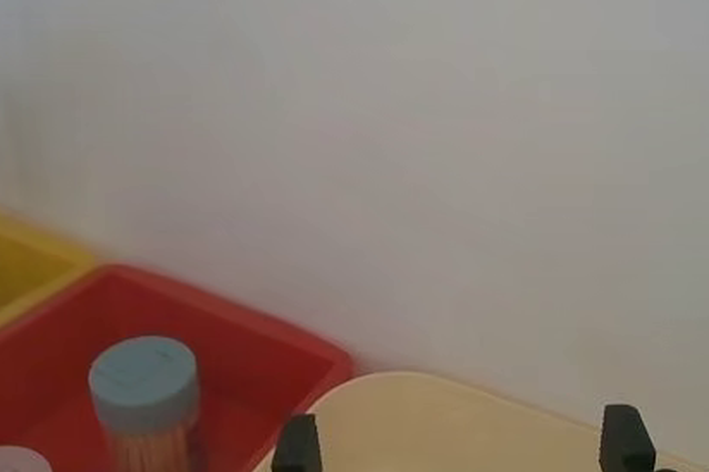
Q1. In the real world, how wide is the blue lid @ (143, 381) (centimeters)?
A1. 4.9 centimeters.

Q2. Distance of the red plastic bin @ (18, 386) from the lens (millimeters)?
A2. 374 millimeters.

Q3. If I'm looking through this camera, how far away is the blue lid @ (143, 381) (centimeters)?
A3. 32.4 centimeters.

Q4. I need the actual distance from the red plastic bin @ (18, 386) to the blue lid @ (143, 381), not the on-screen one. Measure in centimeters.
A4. 10.4 centimeters.

